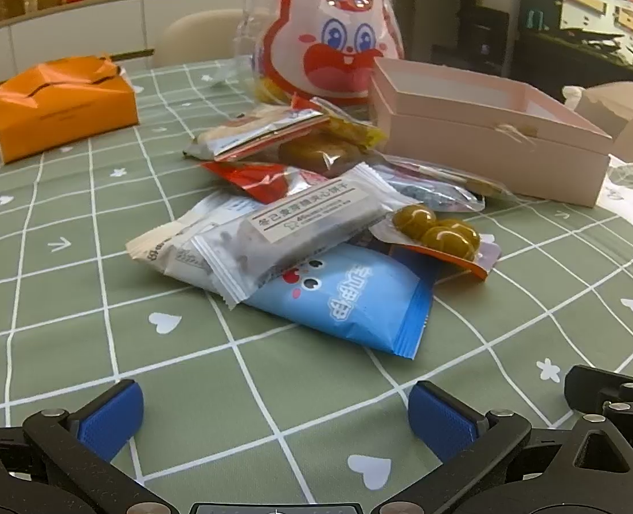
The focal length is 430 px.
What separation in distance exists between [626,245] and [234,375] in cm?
30.3

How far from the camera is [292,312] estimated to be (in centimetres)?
18.1

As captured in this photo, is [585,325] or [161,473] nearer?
[161,473]

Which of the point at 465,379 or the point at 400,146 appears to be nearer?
the point at 465,379

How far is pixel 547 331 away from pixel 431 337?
2.60 inches

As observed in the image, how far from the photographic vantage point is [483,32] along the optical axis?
2.099m

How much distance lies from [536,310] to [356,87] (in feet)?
1.190

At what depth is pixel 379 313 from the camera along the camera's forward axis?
0.179 m

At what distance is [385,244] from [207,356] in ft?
0.339

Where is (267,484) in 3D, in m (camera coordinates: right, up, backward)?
(-0.014, -0.073, -0.123)

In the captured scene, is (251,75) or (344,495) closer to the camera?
(344,495)

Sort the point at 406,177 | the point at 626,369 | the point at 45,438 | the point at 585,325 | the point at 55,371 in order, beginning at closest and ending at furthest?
1. the point at 45,438
2. the point at 55,371
3. the point at 626,369
4. the point at 585,325
5. the point at 406,177

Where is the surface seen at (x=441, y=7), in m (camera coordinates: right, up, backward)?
(1.008, 1.937, -2.825)

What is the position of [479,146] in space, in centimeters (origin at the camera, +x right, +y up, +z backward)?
(12.4, 8.5, -30.4)

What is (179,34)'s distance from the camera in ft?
2.715

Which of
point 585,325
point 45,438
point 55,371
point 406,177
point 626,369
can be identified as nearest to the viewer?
point 45,438

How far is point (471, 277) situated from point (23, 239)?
276 mm

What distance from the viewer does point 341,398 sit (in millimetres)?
154

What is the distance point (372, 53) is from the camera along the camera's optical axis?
0.470m

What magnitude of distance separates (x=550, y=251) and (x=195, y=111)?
1.296 ft

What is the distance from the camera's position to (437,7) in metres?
2.837

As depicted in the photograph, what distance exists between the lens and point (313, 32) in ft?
1.357

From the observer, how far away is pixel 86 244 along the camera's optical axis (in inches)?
9.09
